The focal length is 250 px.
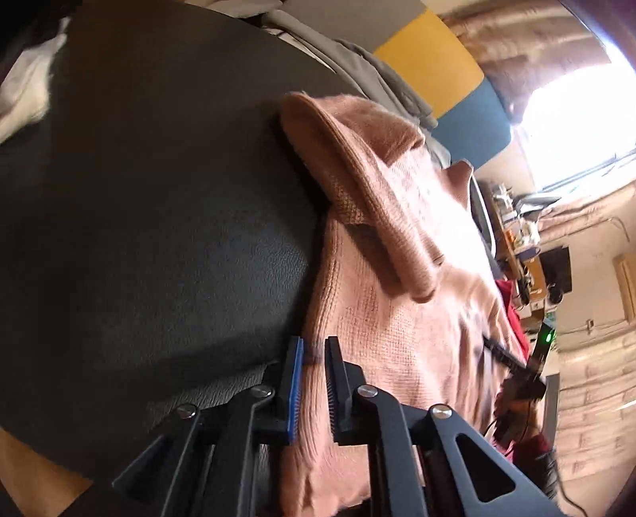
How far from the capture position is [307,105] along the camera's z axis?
0.540ft

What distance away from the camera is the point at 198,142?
5.82 inches

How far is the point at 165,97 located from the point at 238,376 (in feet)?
0.700

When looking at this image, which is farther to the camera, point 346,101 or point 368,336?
point 346,101

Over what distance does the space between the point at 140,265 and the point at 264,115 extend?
174mm

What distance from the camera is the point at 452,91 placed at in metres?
0.719

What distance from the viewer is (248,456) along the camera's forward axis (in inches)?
1.81

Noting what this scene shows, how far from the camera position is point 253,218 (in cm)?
15.7

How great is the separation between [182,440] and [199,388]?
5.7 cm

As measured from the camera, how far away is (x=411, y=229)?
0.169 m

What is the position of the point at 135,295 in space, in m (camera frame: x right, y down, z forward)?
(-0.090, 0.016, 0.097)

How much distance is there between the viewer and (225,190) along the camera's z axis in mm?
150

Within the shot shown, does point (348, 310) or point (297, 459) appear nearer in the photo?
point (297, 459)

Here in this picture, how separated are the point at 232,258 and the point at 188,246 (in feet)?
0.090

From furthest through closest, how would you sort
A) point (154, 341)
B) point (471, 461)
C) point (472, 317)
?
point (472, 317) > point (154, 341) > point (471, 461)

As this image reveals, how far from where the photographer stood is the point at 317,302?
144mm

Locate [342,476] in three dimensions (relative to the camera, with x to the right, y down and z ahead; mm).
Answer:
(16, 133, 107)

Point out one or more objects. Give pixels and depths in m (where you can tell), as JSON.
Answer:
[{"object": "grey garment", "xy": [358, 67]}, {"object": "dark worktop", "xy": [159, 238], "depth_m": 0.113}, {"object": "pink sweater", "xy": [398, 302], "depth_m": 0.183}]
